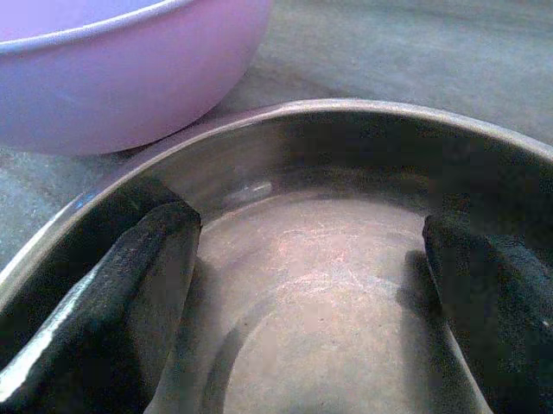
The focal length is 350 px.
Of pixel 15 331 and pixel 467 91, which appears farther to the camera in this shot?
pixel 467 91

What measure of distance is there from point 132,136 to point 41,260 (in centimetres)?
3.9

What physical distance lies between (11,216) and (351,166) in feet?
0.380

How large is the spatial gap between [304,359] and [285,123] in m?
0.065

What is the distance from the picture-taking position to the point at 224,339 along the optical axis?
94 mm

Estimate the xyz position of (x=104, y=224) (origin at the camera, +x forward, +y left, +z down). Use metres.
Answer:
(0.091, 0.045, 0.006)

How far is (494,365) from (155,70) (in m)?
0.096

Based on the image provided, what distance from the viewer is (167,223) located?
8.0 centimetres

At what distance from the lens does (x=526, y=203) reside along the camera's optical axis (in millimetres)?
92

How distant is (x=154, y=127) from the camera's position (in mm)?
98

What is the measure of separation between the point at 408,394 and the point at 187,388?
0.054 m

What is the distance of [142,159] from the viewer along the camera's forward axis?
9.6 cm

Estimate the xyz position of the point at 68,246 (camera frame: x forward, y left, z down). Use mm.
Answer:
(85, 51, 11)

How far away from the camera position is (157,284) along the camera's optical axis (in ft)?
0.226

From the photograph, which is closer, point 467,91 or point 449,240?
point 449,240

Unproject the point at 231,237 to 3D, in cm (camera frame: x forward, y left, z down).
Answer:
(10.9, 1.5, 1.1)

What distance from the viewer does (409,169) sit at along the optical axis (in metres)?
0.107

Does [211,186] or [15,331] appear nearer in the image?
[15,331]

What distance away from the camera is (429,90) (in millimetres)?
135

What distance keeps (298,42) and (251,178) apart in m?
0.083

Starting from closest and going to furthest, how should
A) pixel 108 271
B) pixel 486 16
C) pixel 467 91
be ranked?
1. pixel 108 271
2. pixel 467 91
3. pixel 486 16

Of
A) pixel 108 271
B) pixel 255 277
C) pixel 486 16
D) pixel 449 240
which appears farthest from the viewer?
pixel 486 16

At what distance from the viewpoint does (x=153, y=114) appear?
0.306ft
